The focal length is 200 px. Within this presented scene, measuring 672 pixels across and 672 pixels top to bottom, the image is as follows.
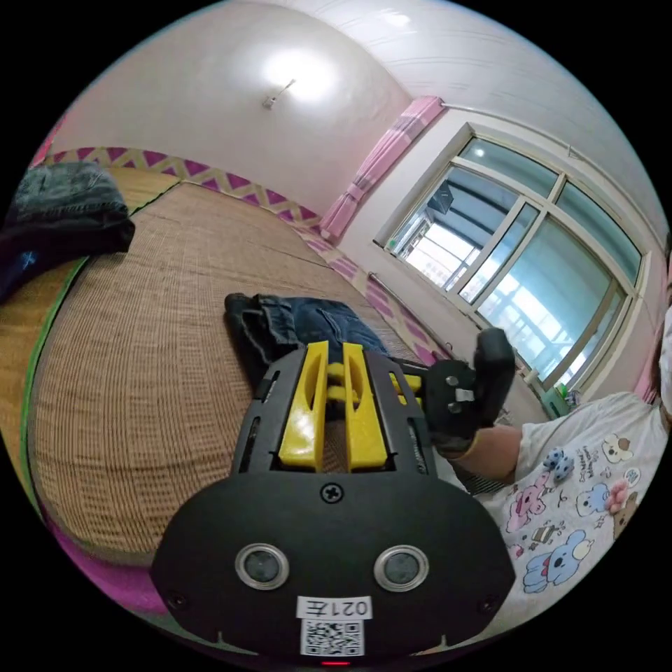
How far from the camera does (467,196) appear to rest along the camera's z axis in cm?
209.0

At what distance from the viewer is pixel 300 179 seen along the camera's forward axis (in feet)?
4.943

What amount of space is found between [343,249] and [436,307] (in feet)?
3.661

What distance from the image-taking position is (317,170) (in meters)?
1.488

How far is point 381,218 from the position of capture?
160.5 cm

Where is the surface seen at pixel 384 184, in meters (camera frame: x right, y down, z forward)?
(0.439, -1.546, 1.537)

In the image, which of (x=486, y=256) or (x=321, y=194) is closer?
(x=486, y=256)

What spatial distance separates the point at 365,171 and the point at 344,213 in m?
0.495

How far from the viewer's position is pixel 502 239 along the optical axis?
1103 millimetres

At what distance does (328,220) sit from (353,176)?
0.582 m

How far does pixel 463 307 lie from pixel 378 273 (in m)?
0.757

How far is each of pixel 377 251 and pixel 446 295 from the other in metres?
0.725

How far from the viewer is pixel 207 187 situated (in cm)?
113.4

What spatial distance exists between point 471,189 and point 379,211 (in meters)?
1.847

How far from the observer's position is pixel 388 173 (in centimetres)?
149.7

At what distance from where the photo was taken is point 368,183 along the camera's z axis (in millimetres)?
1562

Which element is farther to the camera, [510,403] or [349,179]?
[349,179]

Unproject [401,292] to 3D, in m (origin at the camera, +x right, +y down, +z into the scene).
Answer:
(0.490, -0.395, 1.497)

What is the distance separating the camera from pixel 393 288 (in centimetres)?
154.1

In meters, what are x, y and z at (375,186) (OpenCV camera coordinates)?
(0.359, -1.567, 1.602)
